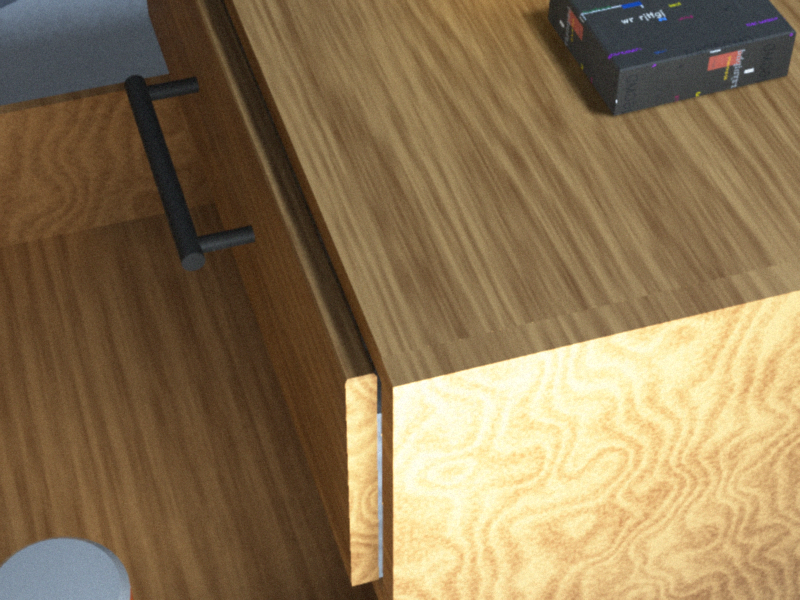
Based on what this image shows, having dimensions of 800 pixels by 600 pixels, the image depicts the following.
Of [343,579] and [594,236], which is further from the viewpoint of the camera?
[343,579]

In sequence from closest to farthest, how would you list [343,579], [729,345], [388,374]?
[388,374] → [729,345] → [343,579]

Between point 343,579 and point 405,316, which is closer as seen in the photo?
point 405,316

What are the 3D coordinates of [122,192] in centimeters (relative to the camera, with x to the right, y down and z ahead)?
(-17.8, -6.9, 105.8)

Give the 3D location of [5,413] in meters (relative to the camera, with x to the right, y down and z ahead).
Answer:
(-0.230, 0.066, 0.963)

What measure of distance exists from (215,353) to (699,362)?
0.430 meters

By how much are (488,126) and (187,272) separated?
40.3cm

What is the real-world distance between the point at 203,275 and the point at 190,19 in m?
0.268

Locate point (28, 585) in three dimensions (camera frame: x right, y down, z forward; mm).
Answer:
(-165, 127, 735)

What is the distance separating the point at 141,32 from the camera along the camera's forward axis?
1.247m

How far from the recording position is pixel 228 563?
89.0cm

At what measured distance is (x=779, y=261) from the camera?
0.628m

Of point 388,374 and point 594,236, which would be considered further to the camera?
point 594,236

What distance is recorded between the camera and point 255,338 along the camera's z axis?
100.4cm

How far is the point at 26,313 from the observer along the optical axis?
40.09 inches

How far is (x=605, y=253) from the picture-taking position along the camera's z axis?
0.631 m

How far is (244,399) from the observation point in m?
0.971

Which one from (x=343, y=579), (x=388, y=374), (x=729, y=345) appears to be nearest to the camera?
(x=388, y=374)

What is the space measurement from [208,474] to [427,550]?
11.66 inches

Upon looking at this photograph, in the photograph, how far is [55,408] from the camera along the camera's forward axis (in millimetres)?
965

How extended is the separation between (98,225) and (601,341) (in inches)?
21.46

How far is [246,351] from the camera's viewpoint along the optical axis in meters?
0.997

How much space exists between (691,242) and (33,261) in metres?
0.539
